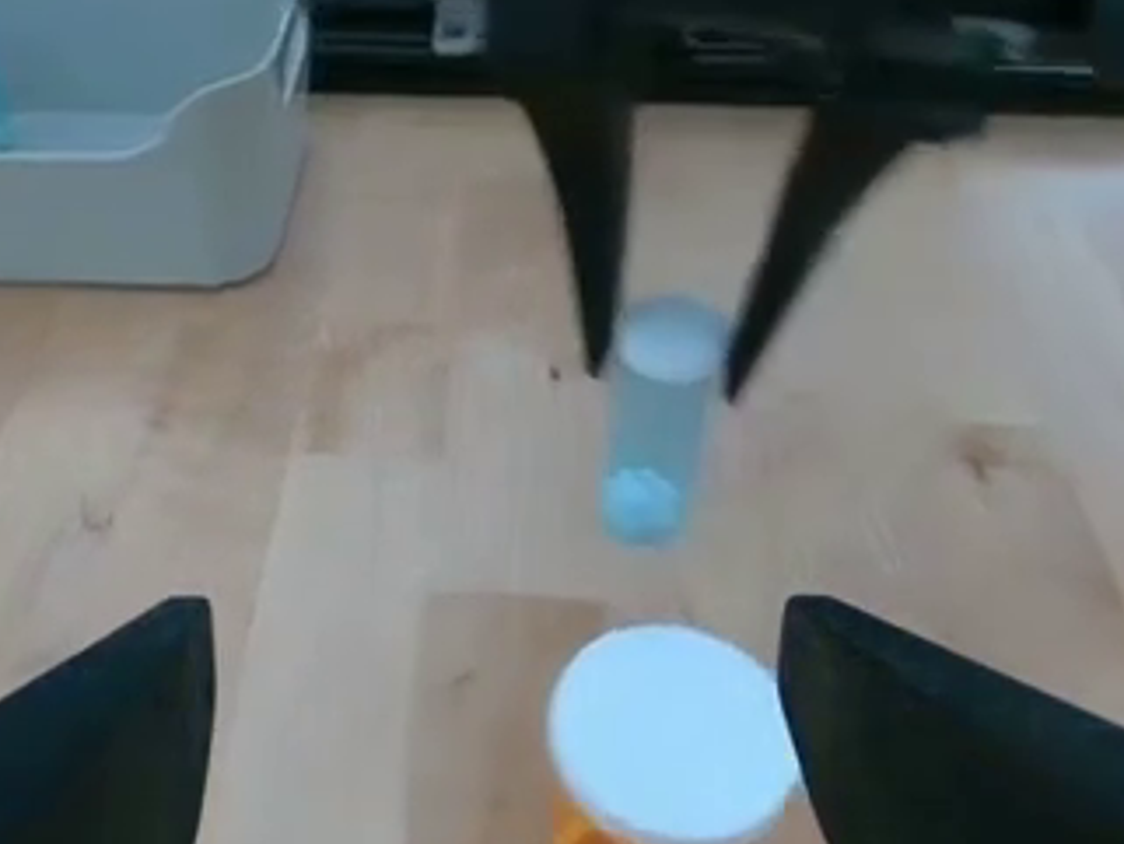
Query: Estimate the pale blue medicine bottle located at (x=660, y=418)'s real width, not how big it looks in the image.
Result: 2 centimeters
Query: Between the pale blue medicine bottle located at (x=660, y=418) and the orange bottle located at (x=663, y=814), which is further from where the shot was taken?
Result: the pale blue medicine bottle
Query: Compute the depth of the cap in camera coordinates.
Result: 25 centimeters
